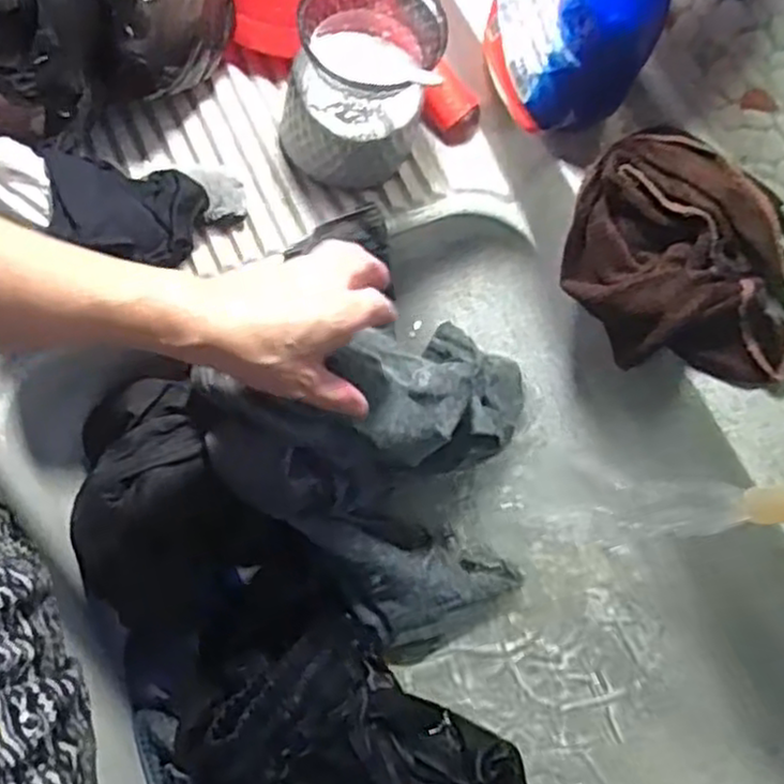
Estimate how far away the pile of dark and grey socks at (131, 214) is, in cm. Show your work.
Edge pixels: (47, 179), (246, 213)
Real size ≈ 14.2 cm
Apparent size = √((246 - 47)² + (213 - 179)²) = 202 px
Focal length ≈ 760 px
Distance = focal length · real size / apparent size = 760 · 14.2 / 202 = 53.4 cm
